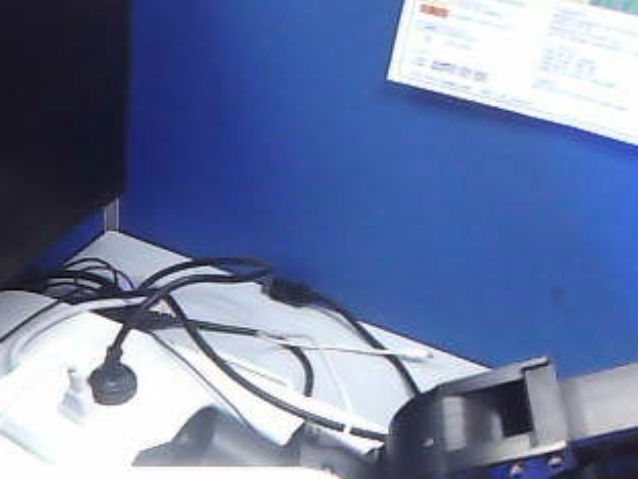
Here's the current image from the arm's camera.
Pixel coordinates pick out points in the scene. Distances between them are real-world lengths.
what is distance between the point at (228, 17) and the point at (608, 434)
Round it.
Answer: Roughly 58 centimeters in a straight line.
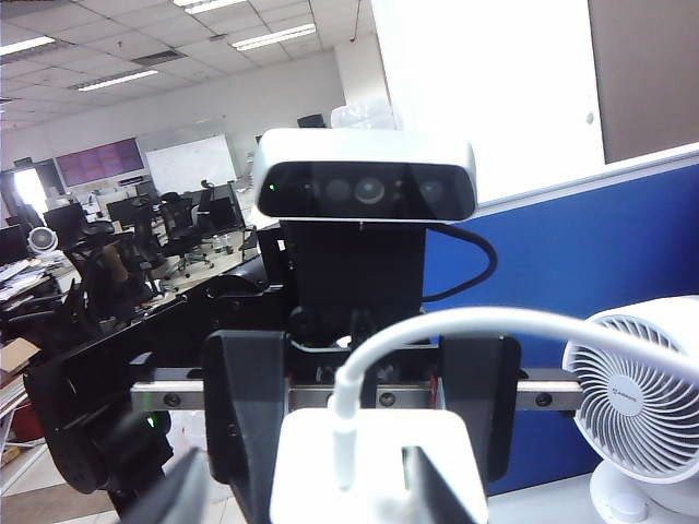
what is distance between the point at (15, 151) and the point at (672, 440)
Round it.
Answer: Roughly 739 centimeters in a straight line.
